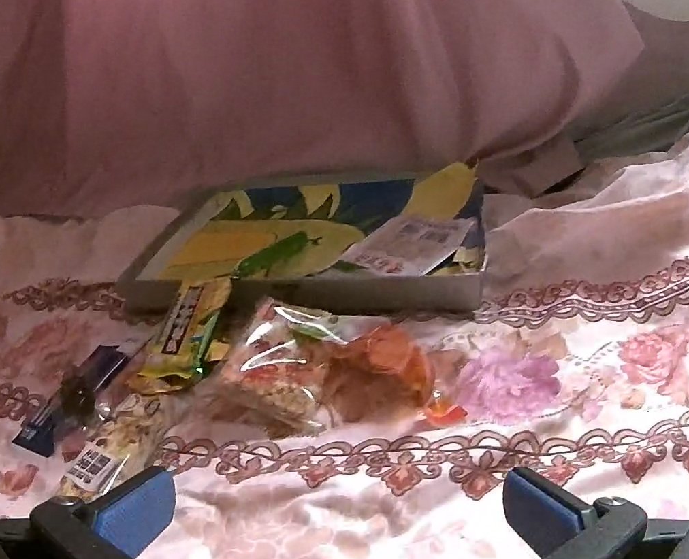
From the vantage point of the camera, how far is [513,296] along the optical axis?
0.437 m

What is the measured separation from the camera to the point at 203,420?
351mm

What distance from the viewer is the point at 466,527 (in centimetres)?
24.8

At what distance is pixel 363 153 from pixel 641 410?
1.632 ft

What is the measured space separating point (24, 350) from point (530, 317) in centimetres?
48.6

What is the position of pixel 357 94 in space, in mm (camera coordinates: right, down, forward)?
(17, -255, 672)

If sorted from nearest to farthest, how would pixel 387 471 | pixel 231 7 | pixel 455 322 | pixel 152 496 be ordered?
pixel 152 496 < pixel 387 471 < pixel 455 322 < pixel 231 7

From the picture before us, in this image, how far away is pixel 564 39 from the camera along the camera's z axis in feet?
1.754

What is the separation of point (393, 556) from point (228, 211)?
52.0cm

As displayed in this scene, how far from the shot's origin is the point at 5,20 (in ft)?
2.252

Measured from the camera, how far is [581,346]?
36.3 cm

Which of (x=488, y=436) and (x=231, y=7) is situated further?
(x=231, y=7)

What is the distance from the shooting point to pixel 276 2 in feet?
2.162

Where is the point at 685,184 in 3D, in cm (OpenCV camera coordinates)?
(34.1, -10.8, 42.8)

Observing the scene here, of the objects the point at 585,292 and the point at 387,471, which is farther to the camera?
the point at 585,292

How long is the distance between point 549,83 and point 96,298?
580 mm

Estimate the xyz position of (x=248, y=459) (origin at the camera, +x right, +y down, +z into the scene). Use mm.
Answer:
(-62, 115, 311)

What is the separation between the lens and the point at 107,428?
0.305 metres

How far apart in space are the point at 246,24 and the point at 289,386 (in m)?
0.578

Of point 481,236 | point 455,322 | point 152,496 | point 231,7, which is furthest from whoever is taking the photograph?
point 231,7

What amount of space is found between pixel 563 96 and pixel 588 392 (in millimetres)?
412

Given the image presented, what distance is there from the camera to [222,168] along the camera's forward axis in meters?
0.764
